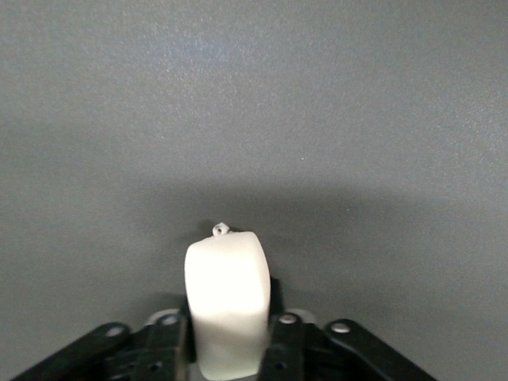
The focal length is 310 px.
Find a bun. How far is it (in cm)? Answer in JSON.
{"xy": [225, 306], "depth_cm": 11.9}
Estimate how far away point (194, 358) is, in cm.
13.2
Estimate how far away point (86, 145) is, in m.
0.144
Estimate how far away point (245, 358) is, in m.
0.122
